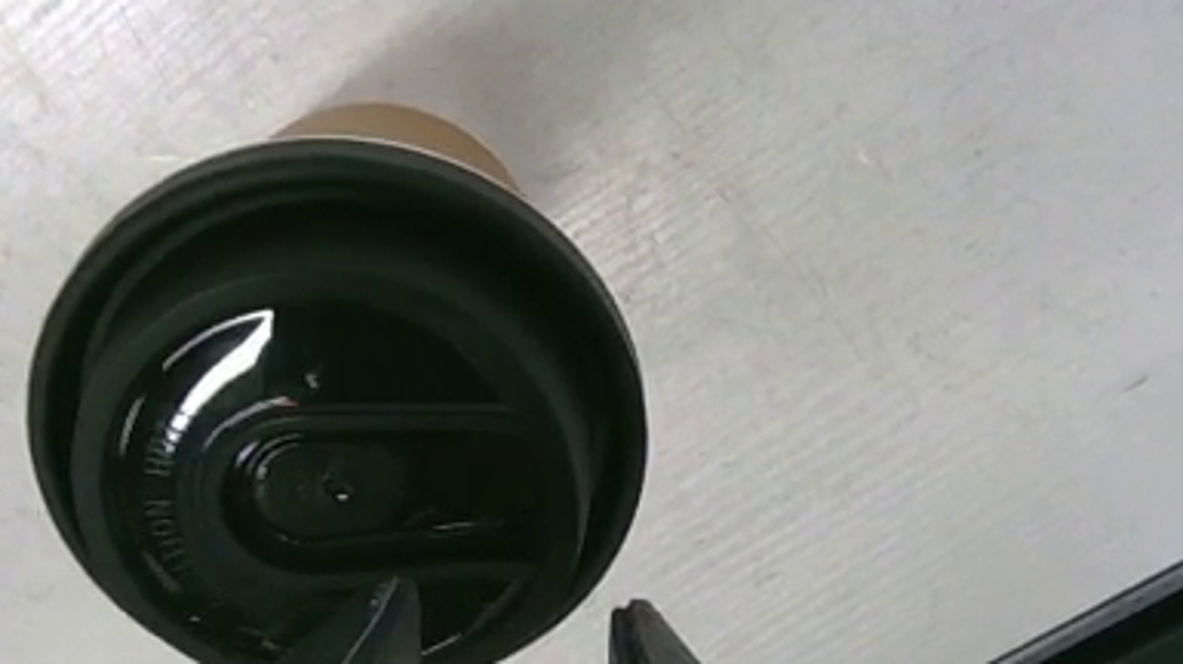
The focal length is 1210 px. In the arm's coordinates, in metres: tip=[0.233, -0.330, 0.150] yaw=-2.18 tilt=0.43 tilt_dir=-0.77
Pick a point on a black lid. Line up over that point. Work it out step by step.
Black lid: at (333, 370)
Going straight down, the gripper lands at: (504, 528)
Offset right in the image ≈ -0.022 m
Offset up in the image ≈ 0.024 m
Image right, in the arm's axes = (cos(yaw), sin(yaw)) = (cos(-2.18), sin(-2.18)) = (-0.572, -0.820)
Image up, in the arm's axes = (-sin(yaw), cos(yaw)) = (0.820, -0.572)
Move = offset right * image right + offset up * image up = -0.022 * (-0.572, -0.820) + 0.024 * (0.820, -0.572) = (0.032, 0.004) m
Goal = tip + move = (0.233, -0.330) + (0.032, 0.004) = (0.265, -0.326) m
Length of the move = sqrt(0.032^2 + 0.004^2) = 0.032 m
Lined up to begin with (within 0.02 m)? 0.032 >= 0.02, so no
